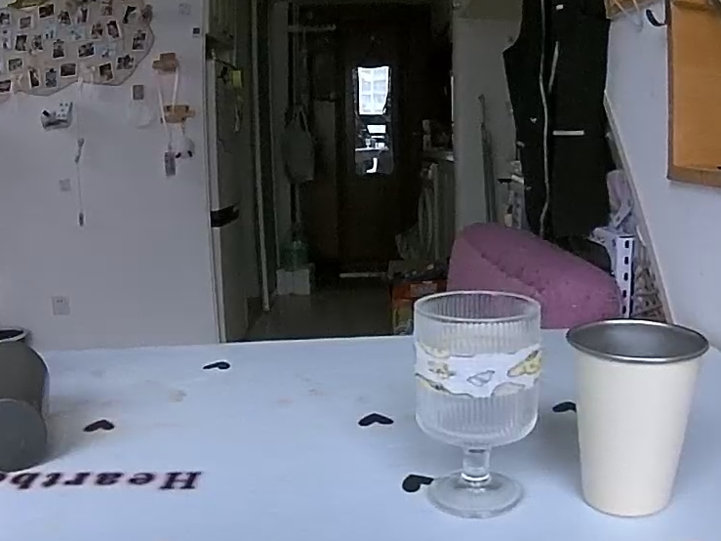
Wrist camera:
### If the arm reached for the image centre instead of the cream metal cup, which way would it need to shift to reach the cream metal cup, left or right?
right

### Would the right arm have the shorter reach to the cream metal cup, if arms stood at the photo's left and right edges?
yes

